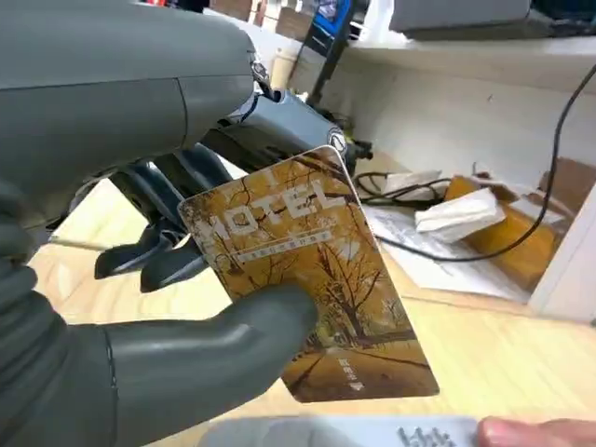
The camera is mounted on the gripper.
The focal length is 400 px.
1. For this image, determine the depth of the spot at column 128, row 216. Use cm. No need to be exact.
30
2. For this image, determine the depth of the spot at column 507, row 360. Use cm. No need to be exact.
27
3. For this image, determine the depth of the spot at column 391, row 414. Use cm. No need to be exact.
20
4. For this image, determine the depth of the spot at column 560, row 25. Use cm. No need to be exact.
38
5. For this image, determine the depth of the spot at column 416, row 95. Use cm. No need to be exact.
92
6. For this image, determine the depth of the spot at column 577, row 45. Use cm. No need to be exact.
37
